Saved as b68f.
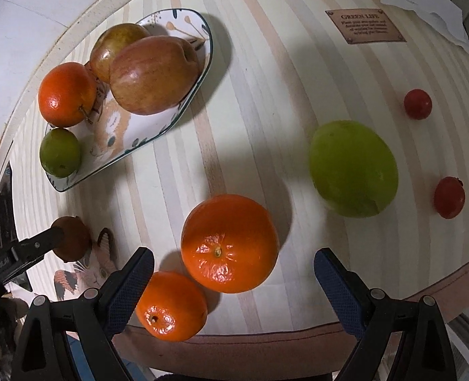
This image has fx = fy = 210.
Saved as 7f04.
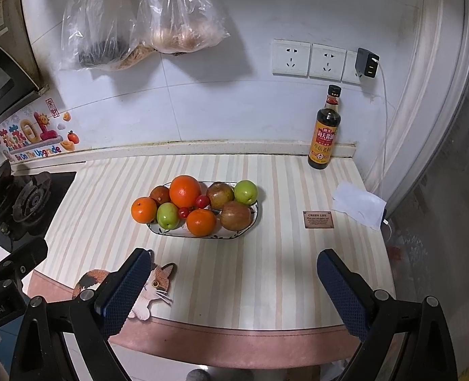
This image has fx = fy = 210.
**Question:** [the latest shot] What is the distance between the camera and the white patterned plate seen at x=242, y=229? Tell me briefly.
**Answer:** Close to 42.7 cm.

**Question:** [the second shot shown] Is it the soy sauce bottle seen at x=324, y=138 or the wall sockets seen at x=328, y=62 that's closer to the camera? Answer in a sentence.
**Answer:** The wall sockets are closer.

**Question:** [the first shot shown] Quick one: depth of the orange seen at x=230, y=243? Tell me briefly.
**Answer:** Estimated at 10.9 cm.

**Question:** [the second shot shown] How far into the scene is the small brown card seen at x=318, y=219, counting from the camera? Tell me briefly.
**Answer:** Maybe 46.6 cm.

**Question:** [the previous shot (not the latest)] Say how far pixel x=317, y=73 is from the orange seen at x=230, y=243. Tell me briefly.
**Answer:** Somewhere around 14.2 cm.

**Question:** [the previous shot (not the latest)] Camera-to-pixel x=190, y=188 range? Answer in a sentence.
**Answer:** It's roughly 16.7 cm from the lens.

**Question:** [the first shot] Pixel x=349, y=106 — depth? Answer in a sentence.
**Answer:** That's 13.2 cm.

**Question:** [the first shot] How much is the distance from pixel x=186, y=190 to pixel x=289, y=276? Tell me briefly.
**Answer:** Roughly 10.7 cm in a straight line.

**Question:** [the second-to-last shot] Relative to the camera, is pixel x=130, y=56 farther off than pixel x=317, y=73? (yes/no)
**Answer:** No

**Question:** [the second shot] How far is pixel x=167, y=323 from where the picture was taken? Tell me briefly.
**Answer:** Maybe 33.2 cm.

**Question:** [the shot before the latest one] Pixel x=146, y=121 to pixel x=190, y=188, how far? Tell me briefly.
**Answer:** Estimated: 7.4 cm.

